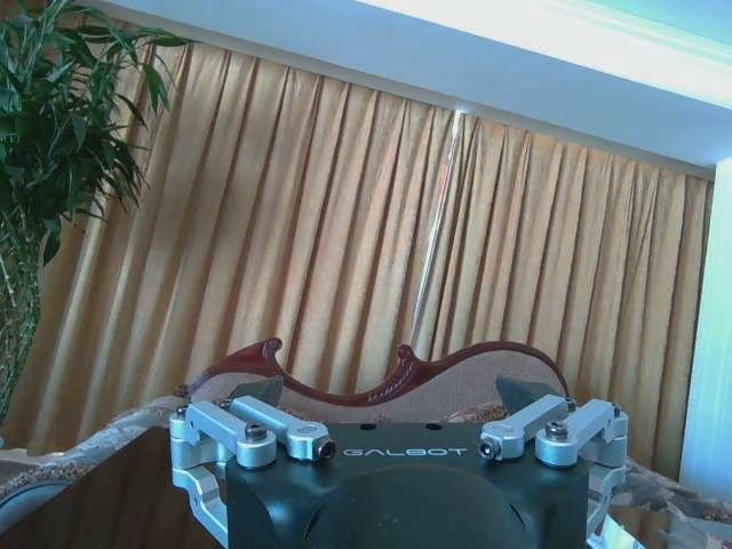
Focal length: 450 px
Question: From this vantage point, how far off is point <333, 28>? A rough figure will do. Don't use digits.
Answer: one hundred ninety-seven centimetres

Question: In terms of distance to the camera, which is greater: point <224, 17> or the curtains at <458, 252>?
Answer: the curtains at <458, 252>

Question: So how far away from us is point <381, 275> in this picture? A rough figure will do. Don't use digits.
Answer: two hundred fifty-two centimetres

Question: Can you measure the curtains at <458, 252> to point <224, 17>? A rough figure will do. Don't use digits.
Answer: one hundred sixty-seven centimetres

